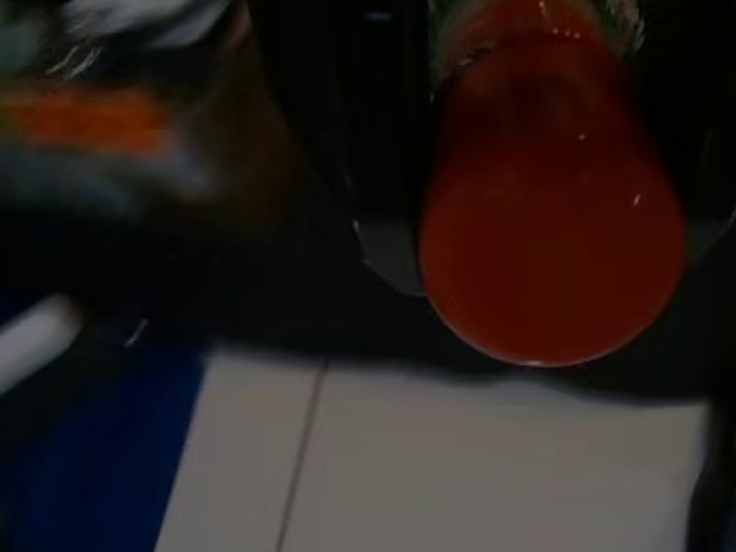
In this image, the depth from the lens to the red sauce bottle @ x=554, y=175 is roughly 6.7 cm.
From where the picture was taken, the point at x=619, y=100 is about 7.5 cm away.
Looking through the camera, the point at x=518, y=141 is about 6.9 cm away.
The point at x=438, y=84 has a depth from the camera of 8.7 cm.
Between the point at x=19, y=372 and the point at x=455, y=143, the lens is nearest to the point at x=455, y=143.
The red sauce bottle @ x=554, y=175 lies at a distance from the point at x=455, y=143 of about 1.1 cm.
